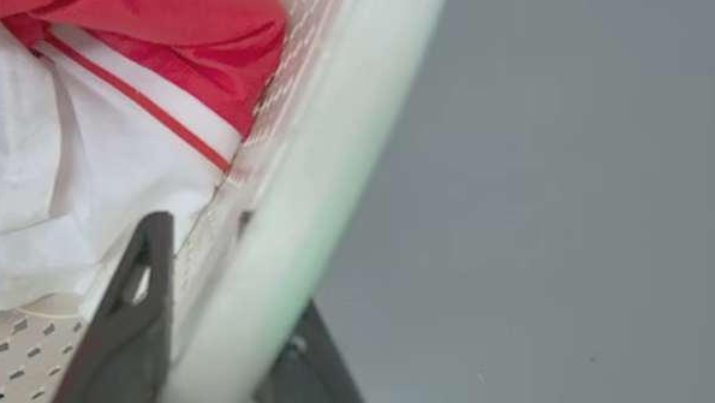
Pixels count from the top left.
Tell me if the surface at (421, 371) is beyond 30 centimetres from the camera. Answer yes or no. yes
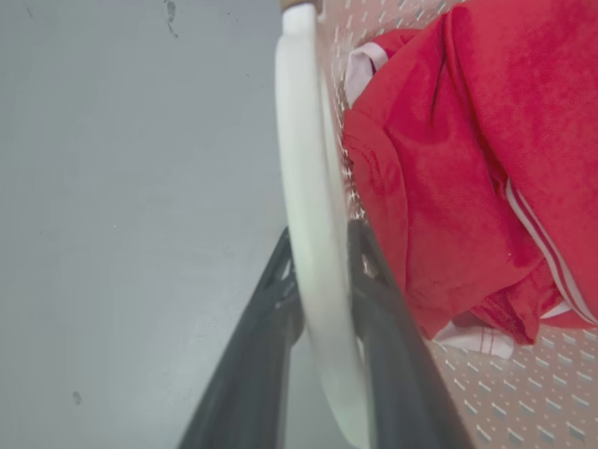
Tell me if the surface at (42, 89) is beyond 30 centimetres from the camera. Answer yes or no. yes
